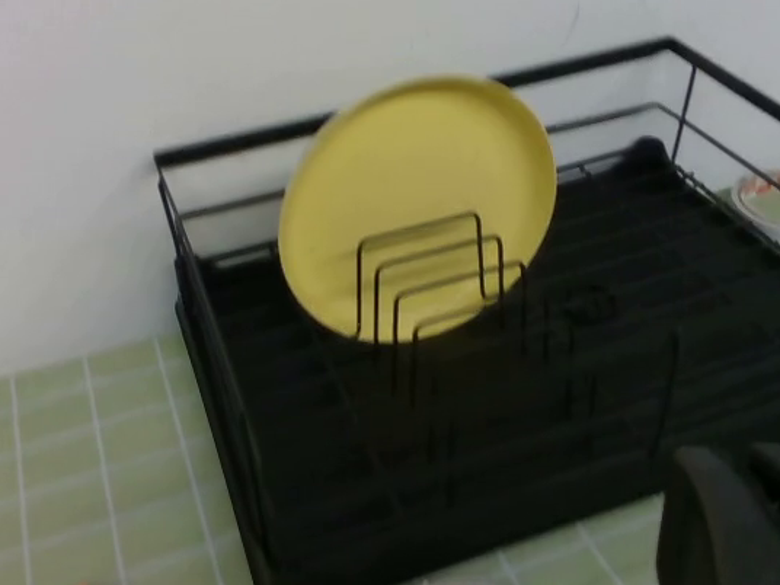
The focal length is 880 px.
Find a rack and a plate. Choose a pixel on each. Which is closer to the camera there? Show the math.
Rack: at (264, 510), depth ~ 46.4 cm
Plate: at (416, 188), depth ~ 60.1 cm
Depths: 46.4 < 60.1
Closer to the camera: rack
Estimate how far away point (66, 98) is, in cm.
59.1
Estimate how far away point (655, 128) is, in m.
0.803
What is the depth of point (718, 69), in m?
0.700
